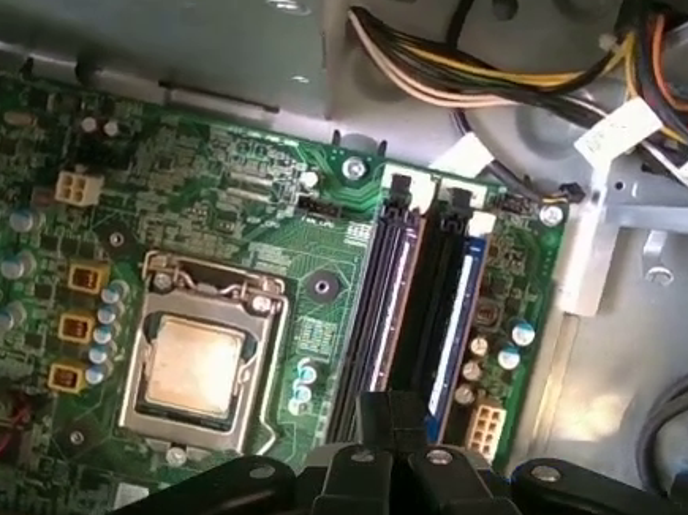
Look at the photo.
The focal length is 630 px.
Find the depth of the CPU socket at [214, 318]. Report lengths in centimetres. 22.0
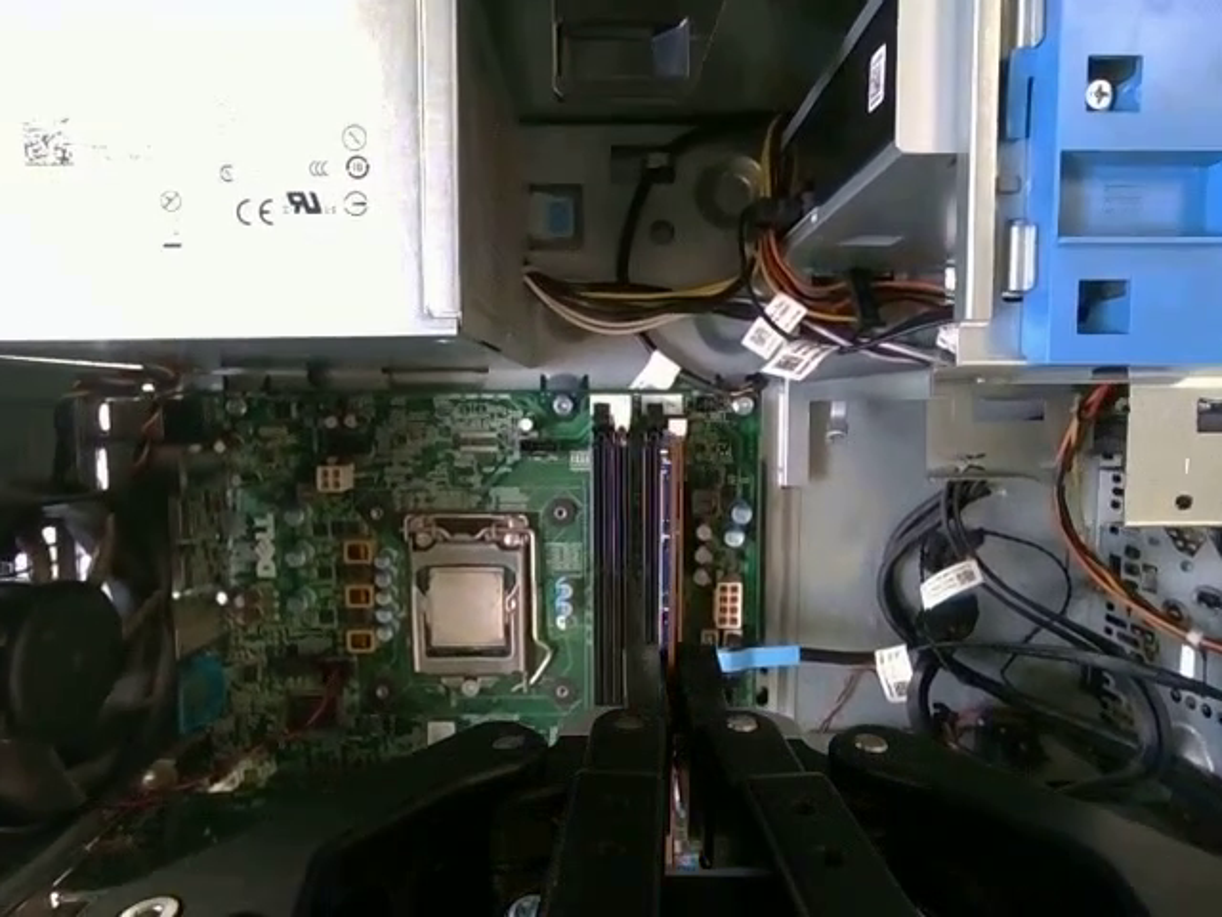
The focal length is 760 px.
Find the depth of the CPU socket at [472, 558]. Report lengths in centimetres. 30.6
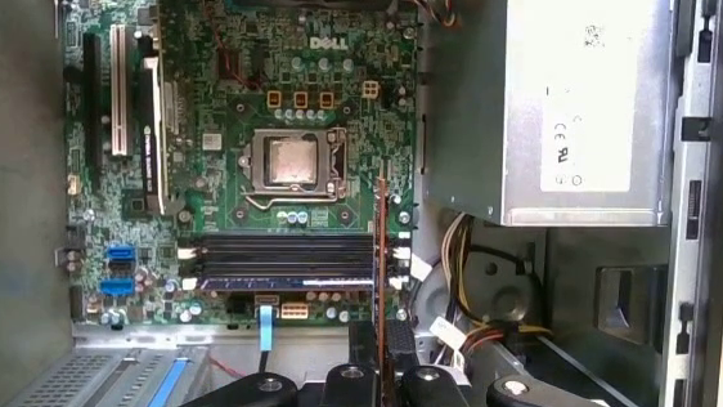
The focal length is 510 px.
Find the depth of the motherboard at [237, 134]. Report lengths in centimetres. 36.0
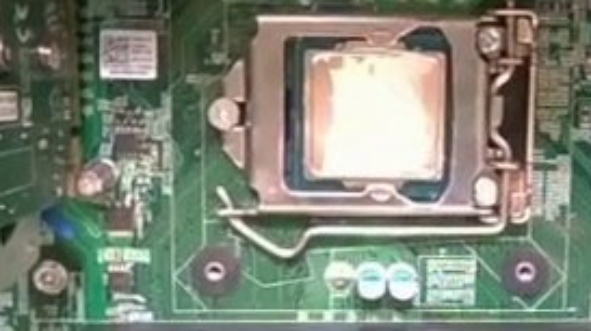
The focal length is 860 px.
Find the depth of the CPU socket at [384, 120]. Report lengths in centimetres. 19.9
